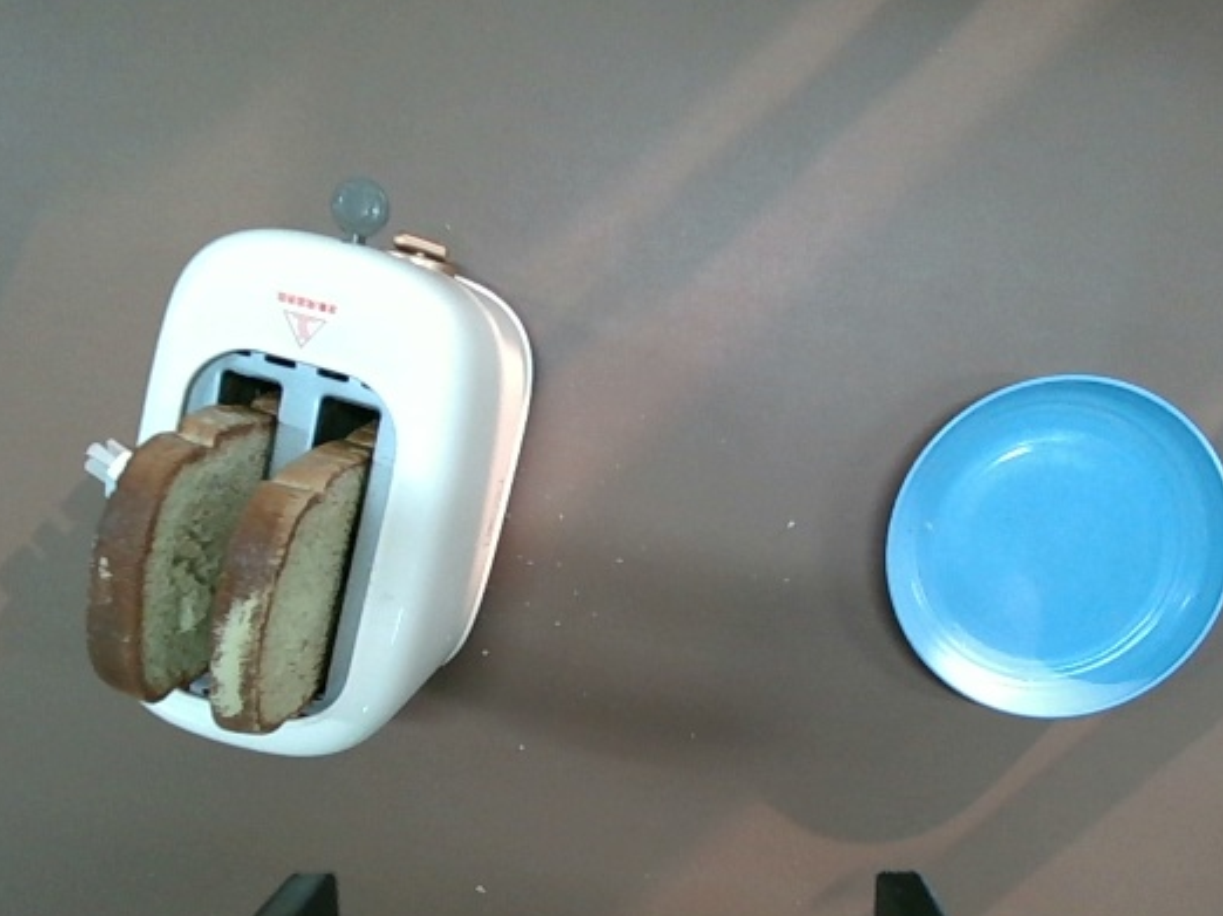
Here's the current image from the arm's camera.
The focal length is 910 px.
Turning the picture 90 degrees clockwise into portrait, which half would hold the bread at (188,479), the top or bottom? top
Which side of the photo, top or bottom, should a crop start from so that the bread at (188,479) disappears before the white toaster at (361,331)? bottom
